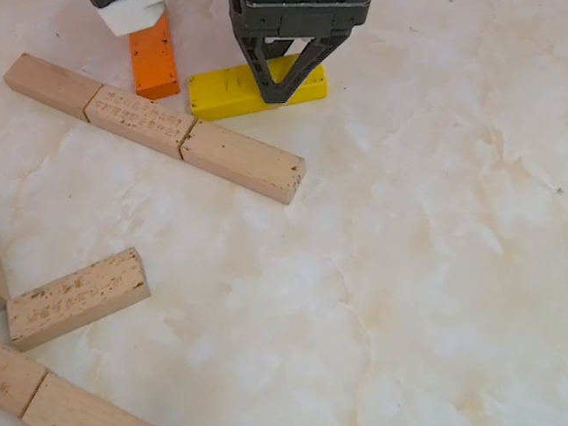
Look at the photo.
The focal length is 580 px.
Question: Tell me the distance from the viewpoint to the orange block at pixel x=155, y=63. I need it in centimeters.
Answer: Roughly 39.6 cm.

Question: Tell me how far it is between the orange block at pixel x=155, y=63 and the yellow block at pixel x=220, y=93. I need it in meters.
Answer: Roughly 0.057 m.

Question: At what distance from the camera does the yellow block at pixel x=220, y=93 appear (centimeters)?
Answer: Roughly 37.7 cm.

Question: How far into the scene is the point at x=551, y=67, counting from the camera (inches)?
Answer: Roughly 14.8 in.

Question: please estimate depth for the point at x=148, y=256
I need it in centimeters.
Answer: Roughly 34.7 cm.

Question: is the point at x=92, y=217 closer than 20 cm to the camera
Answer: No.

